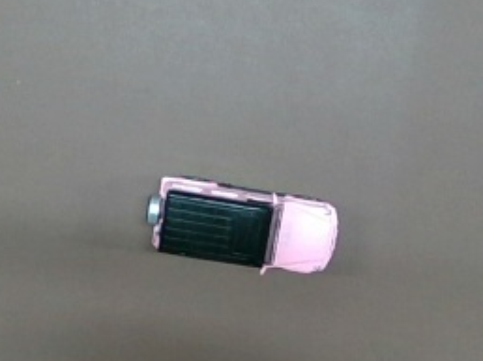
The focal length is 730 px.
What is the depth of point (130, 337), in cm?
52.9
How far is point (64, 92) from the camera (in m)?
0.503
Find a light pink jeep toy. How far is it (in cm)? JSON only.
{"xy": [203, 219], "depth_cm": 46.9}
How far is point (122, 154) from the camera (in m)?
0.510
